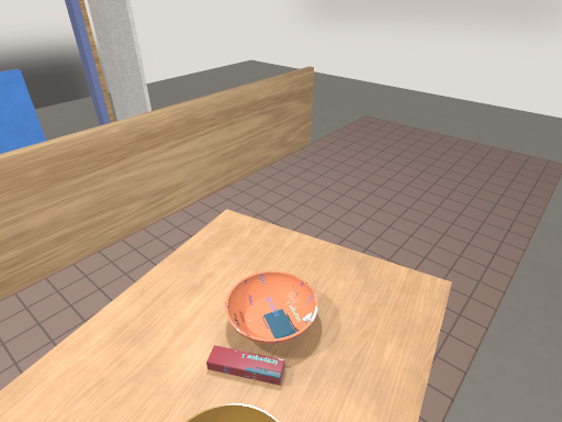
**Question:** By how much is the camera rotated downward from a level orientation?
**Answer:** 33°

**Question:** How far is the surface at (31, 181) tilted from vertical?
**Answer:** 0°

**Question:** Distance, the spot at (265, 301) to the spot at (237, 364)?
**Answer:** 10.0 cm

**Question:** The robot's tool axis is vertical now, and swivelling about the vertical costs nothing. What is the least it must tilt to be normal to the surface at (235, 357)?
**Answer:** 0°

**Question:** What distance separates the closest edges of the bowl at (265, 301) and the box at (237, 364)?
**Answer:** 1.2 cm

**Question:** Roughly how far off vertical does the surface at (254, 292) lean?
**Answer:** 50°

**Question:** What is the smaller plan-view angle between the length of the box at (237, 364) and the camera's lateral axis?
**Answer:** 13°

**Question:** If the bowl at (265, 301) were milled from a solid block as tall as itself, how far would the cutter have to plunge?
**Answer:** 2.4 cm

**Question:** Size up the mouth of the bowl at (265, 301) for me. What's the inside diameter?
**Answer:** 10.7 cm

